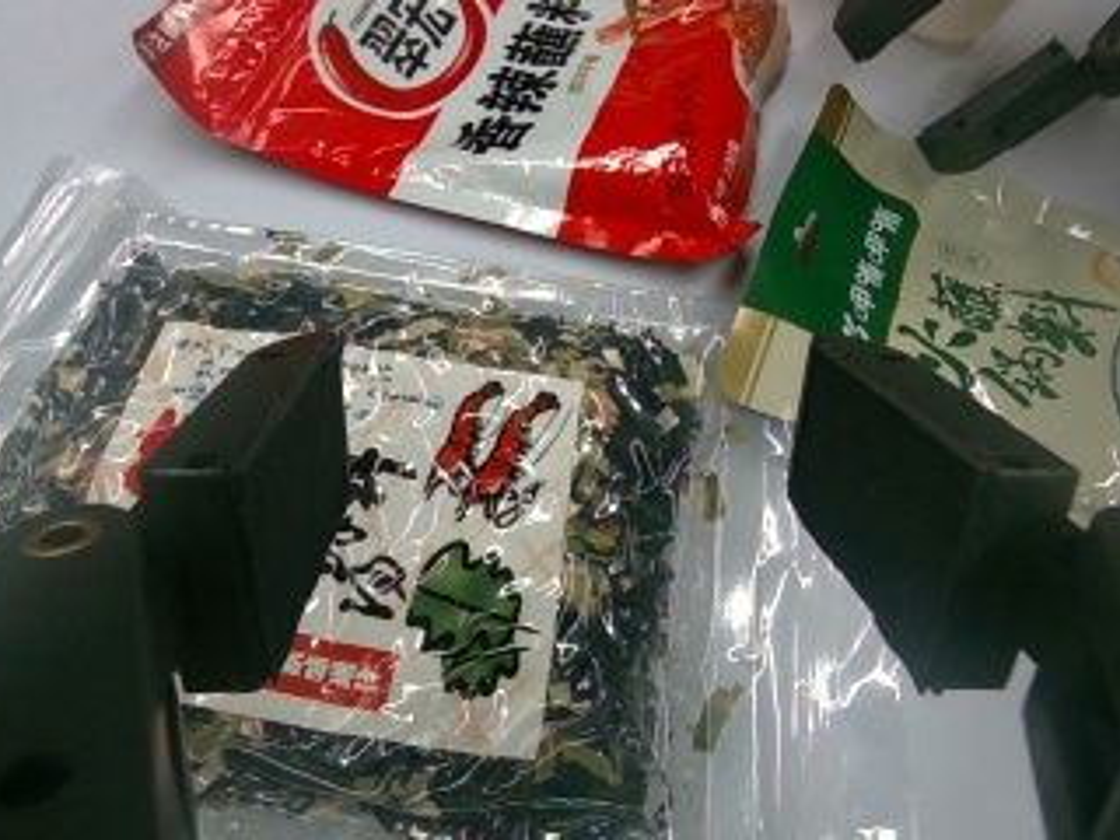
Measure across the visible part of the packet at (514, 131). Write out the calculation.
Physical size ~ 18.4 cm
Endpoints: (208, 131), (754, 131)
Size in the image = 754 - 208 = 546 px
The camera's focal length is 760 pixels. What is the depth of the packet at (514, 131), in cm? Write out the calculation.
Distance = focal length * physical size / size in the image = 760 * 18.4 / 546 = 25.6 cm
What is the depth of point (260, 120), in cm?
25.9
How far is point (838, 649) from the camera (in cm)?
19.2
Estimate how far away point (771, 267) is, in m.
0.222
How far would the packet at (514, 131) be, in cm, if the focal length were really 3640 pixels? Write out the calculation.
Distance = focal length * physical size / size in the image = 3640 * 18.4 / 546 = 122.7 cm
